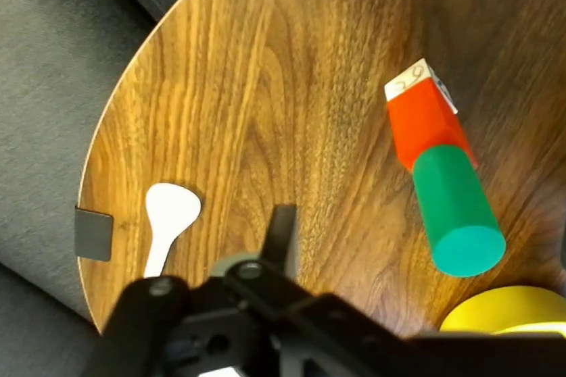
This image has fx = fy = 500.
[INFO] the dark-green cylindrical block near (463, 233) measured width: 2.7 centimetres
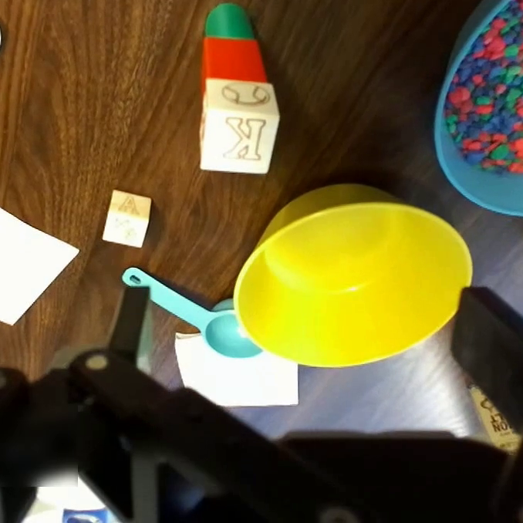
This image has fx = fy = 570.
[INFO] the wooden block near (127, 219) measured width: 3.3 centimetres
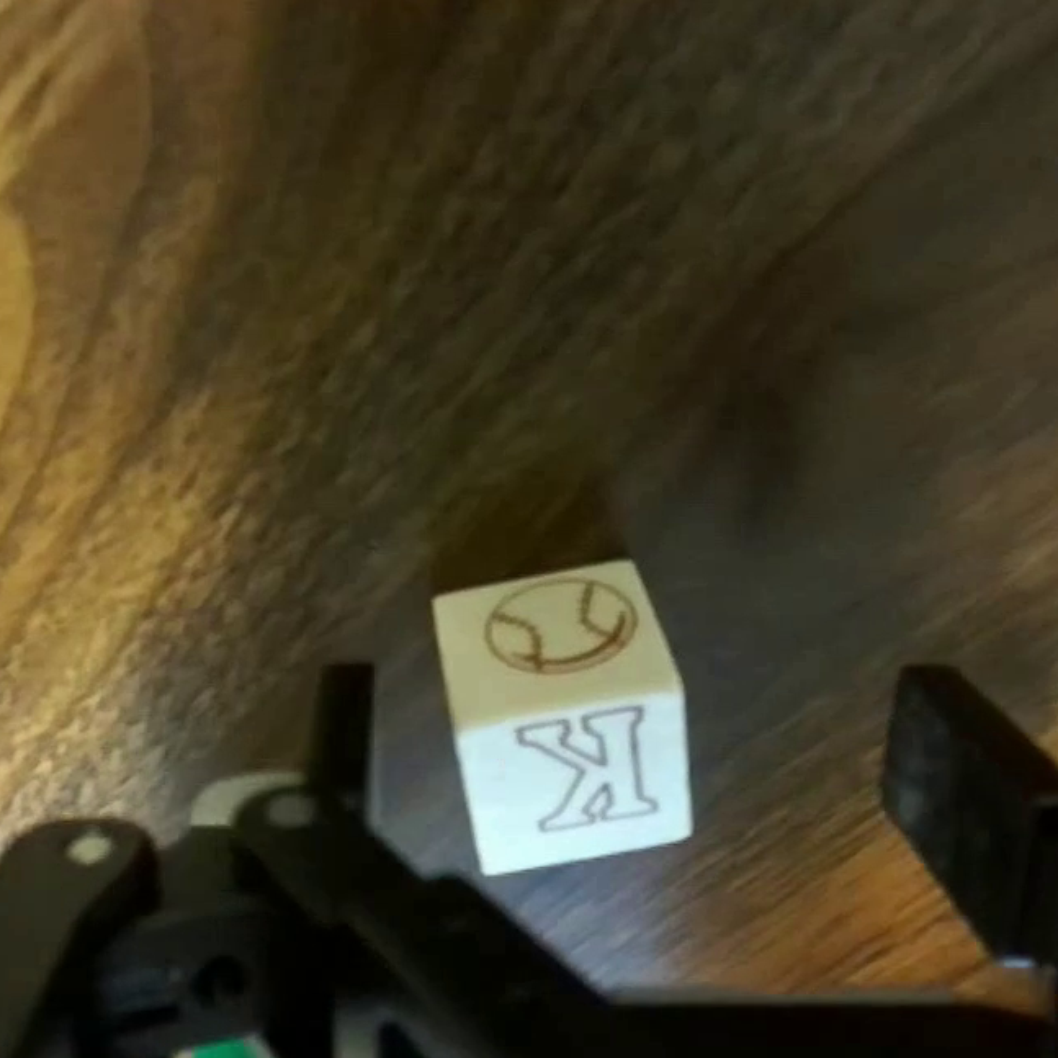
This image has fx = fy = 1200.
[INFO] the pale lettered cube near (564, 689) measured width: 2.9 centimetres
